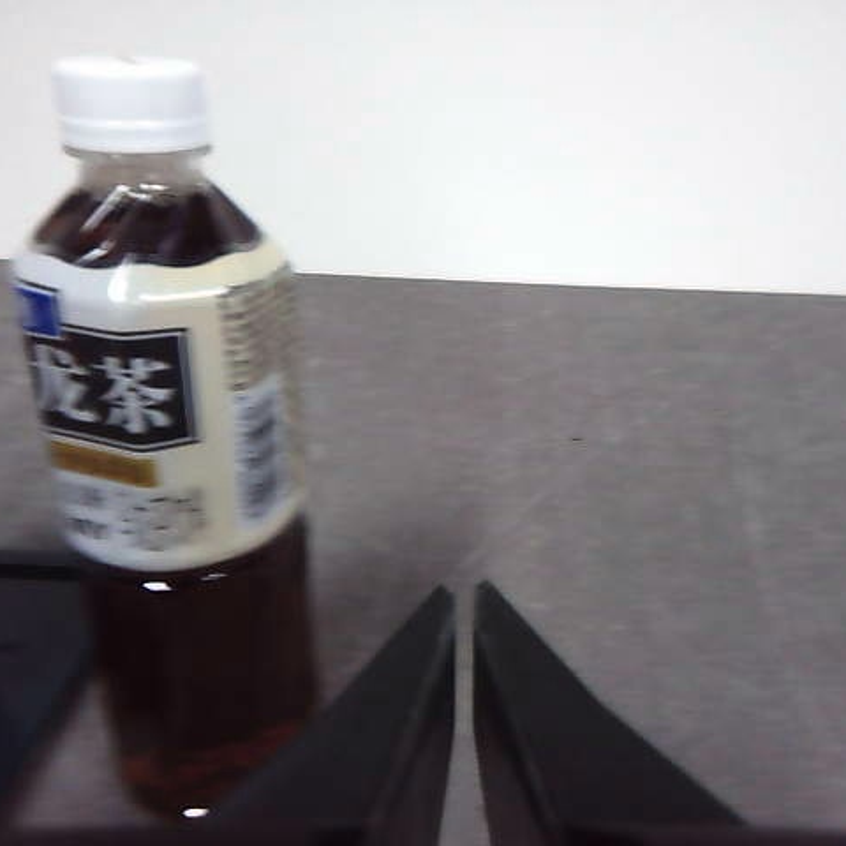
Input: how much do i slide the jaws over and up or down so they're lined up on the white cap
(Unit: centimetres) Roughly is fine. Answer in a sentence.
Output: Relative to where the gripper currently aims, the white cap lies 7 cm to the left and 7 cm up.
Input: How far should the hand move laterally to line up with the dark tea bottle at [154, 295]? (Unit: centimetres) Roughly is fine. Answer in a sentence.
Output: The side-to-side move that centers the gripper on the dark tea bottle is 6 cm to the left.
Input: What is the remaining forward travel for the fingers to reach the dark tea bottle? (Unit: centimetres) Roughly is fine. Answer in a sentence.
Output: The remaining forward travel before the fingers are even with the dark tea bottle is 6 cm.
Input: Along the approach direction, how far is the white cap past the fingertips? (Unit: centimetres) Roughly is fine. Answer in a sentence.
Output: Ignoring sideways offset, the white cap is ahead of the fingertips along the tool axis by 7 cm.
